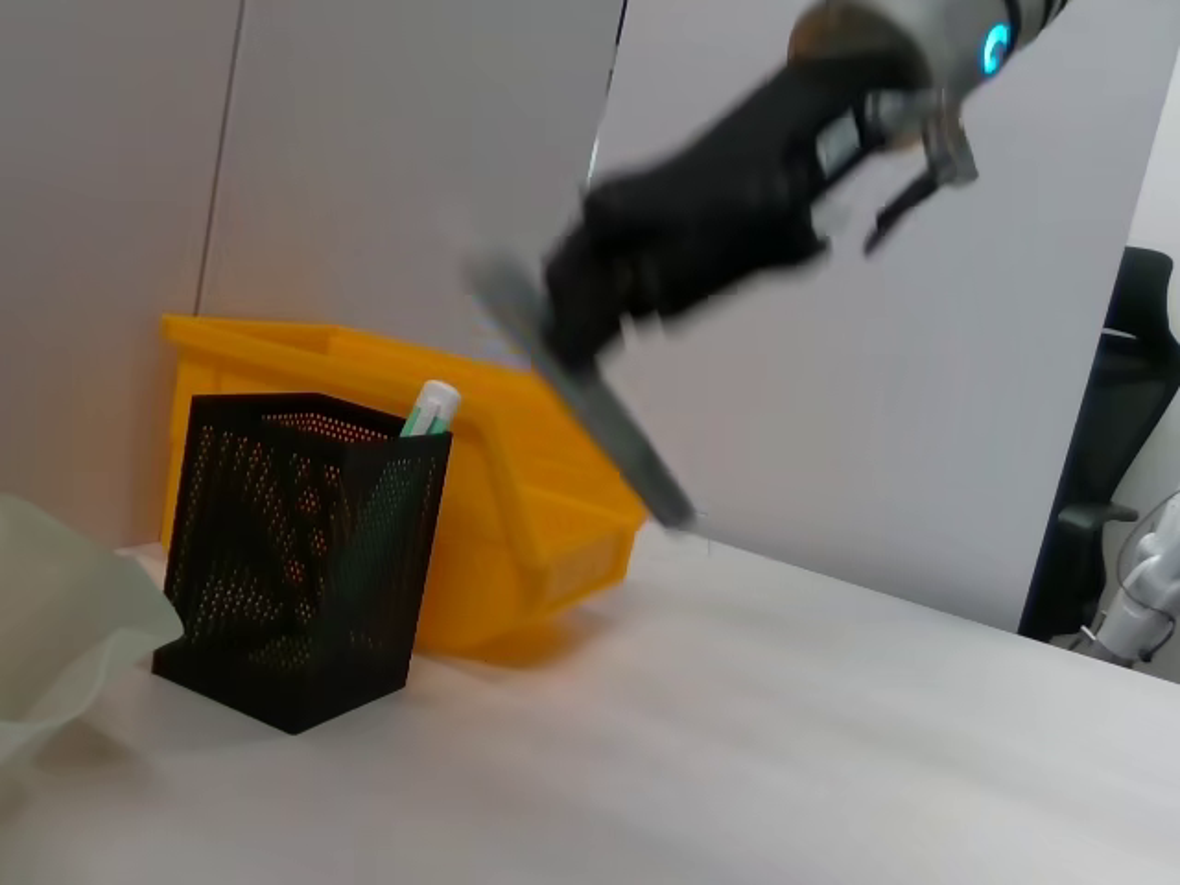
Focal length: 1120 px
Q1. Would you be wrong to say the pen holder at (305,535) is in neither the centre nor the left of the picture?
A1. yes

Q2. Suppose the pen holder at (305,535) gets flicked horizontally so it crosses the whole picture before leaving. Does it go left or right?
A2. right

